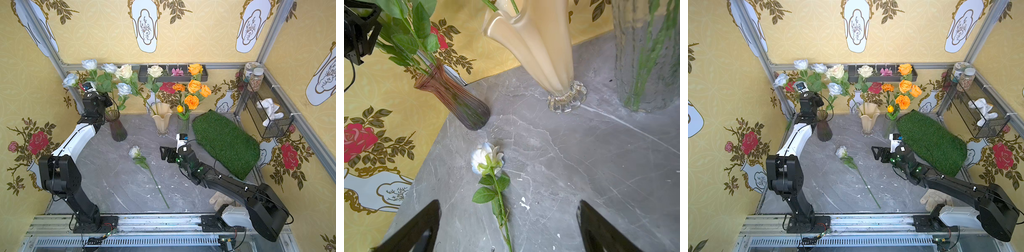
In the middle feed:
<question>Measure how far the stem at pixel (502,209) sits above or below the gripper's centerline in the wrist view. Measure in cm. No need to be exact. Reply in plain English.</question>
<answer>For the arm to point straight at the stem at pixel (502,209), its up/down shift in the gripper's own frame is 17 cm down.</answer>
<question>How far forward along the gripper's pointing direction does the stem at pixel (502,209) sit relative to the gripper's fingertips in cm? No need to be exact. Reply in plain English.</question>
<answer>The axial distance from the jaws to the stem at pixel (502,209) is 12 cm.</answer>
